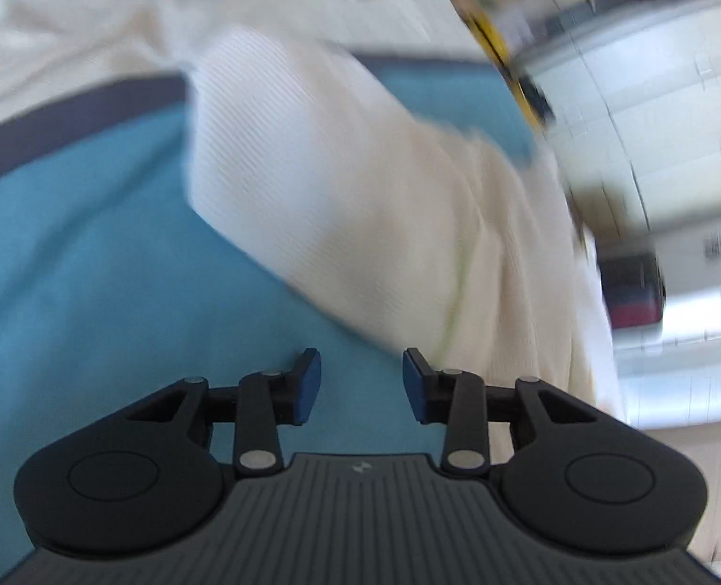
[request] Range to the spot at (359, 364) (m)?
[reply] ~0.183 meters
[request] i need the depth for the spot at (86, 312)
Measure in m.
[reply] ~0.106 meters
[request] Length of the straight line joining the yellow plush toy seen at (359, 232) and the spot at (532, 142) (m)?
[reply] yellow plush toy not visible
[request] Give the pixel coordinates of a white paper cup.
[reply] not in this picture
